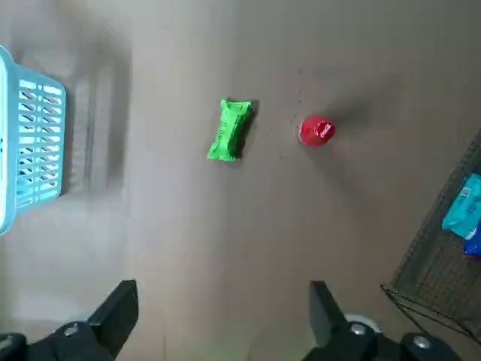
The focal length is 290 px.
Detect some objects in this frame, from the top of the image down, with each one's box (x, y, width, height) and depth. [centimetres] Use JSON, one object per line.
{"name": "light blue plastic basket", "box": [0, 46, 66, 188], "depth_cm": 50.4}
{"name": "green snack packet", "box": [207, 99, 45, 63], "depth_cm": 55.0}
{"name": "red bottle", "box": [298, 115, 37, 31], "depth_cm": 41.3}
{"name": "black wire mesh basket", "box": [381, 132, 100, 212], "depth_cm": 60.8}
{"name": "turquoise snack packet", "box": [442, 174, 39, 65], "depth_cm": 54.1}

